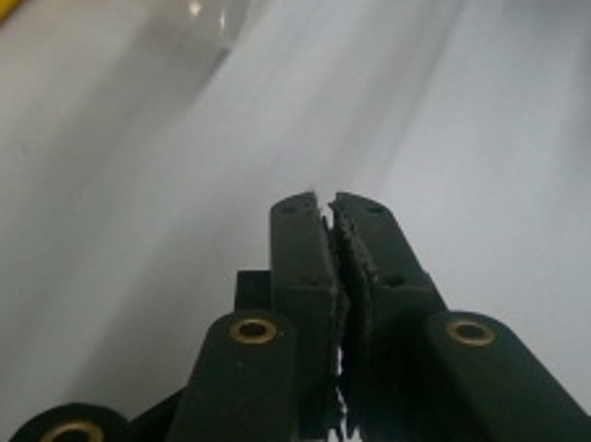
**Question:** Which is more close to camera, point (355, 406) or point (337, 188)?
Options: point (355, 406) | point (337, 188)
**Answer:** point (355, 406)

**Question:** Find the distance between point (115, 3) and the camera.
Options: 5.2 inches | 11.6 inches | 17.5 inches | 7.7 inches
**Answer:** 7.7 inches

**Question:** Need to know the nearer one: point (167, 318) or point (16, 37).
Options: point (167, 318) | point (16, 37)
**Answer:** point (167, 318)

